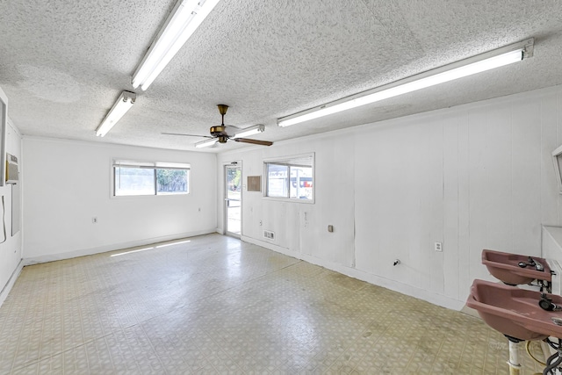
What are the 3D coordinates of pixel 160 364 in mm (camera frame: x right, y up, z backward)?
(-976, -1434, -1969)

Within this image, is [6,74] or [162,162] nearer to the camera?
[6,74]

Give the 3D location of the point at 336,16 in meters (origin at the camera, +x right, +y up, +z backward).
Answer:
(0.29, 0.90, -1.29)

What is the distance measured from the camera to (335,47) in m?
1.59

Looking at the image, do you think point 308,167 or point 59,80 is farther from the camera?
point 308,167

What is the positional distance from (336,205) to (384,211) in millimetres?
824

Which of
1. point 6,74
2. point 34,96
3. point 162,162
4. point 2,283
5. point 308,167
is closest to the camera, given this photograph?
point 6,74

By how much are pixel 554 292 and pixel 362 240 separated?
2077mm

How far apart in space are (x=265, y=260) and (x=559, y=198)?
391 cm

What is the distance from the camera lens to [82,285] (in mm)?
3486

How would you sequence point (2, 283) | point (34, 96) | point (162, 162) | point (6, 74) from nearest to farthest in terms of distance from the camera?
point (6, 74), point (34, 96), point (2, 283), point (162, 162)

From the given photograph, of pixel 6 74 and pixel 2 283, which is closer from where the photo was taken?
pixel 6 74

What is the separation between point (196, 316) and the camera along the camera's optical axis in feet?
8.79

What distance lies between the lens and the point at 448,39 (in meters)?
1.49

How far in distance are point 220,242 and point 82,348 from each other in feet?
12.2

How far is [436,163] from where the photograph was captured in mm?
2979

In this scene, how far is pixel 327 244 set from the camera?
4.25m

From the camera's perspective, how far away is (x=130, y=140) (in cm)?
488

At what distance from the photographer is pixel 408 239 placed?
3229mm

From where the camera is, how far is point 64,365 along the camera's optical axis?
1.95m

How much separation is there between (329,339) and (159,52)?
8.80 ft

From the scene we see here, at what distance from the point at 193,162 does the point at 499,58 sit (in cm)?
626

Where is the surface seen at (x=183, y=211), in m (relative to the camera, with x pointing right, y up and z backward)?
(-2.57, -0.62, -6.40)
